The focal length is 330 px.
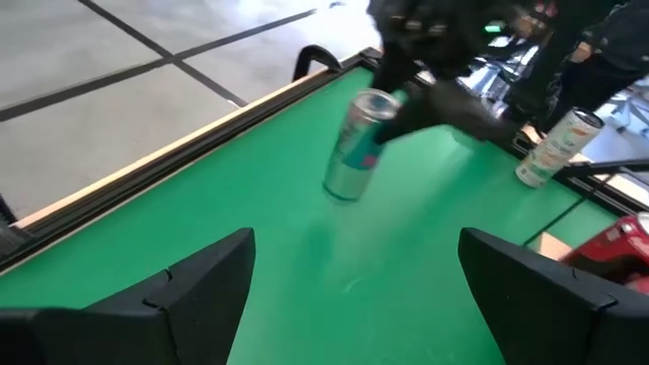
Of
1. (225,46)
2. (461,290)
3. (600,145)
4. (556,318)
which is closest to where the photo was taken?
(556,318)

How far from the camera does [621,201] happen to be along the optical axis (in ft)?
2.24

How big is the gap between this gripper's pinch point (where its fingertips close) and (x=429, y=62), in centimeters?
22.0

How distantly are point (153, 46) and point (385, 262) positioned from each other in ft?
7.28

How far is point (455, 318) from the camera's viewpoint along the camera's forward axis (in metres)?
0.41

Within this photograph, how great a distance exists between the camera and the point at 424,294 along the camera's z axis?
16.44 inches

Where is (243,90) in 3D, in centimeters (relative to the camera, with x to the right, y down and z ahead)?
(-50.2, -57.3, 197.5)

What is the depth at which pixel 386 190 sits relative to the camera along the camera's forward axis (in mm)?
529

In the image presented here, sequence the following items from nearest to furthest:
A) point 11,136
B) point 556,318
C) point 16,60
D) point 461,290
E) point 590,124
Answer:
point 556,318
point 461,290
point 590,124
point 11,136
point 16,60

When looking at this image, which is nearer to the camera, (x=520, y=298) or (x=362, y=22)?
(x=520, y=298)

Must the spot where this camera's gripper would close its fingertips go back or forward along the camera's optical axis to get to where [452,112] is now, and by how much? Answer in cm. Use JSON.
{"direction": "forward", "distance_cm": 12.4}

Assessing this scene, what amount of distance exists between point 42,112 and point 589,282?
6.465 ft

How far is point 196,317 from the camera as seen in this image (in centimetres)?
6.9

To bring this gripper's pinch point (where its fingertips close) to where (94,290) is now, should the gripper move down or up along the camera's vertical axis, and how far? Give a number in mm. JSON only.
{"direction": "down", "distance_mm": 84}

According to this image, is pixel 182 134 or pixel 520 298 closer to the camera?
pixel 520 298

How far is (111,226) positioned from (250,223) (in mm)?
156

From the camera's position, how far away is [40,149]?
133.6 centimetres

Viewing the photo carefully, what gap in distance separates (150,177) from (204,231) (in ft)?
0.34

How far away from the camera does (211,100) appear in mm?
1834

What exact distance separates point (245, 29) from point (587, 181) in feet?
8.16

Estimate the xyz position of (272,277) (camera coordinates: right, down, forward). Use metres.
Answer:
(-0.063, 0.106, 0.379)

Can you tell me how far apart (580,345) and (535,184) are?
2.213 ft

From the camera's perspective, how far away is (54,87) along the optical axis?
1.58 m

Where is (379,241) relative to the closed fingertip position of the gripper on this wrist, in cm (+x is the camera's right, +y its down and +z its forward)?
(6.3, 5.8, 34.5)

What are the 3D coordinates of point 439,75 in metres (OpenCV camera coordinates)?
(0.095, -0.093, 0.277)

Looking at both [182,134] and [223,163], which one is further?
[182,134]

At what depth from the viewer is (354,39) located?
9.661 feet
